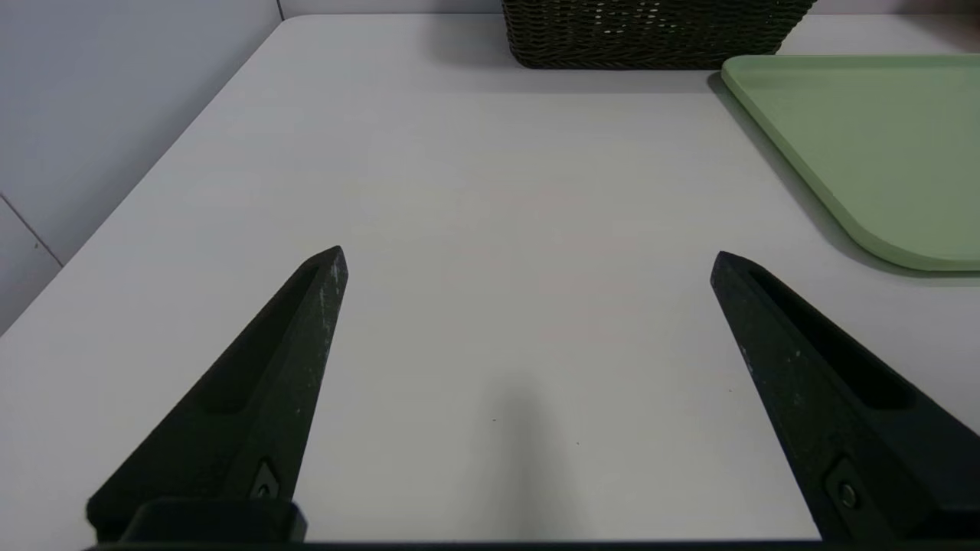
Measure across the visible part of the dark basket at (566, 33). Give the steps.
Actual span: about 23.8 cm
Edge pixels: (507, 34), (787, 34)
Apparent span = 787 - 507 = 280 px
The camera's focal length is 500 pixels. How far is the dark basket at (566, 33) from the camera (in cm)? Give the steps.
Depth = focal length * actual span / apparent span = 500 * 23.8 / 280 = 42.5 cm
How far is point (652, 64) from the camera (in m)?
0.435
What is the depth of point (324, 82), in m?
0.424
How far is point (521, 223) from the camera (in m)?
0.283
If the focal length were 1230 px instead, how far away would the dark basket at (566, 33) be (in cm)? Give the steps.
Depth = focal length * actual span / apparent span = 1230 * 23.8 / 280 = 104.5 cm
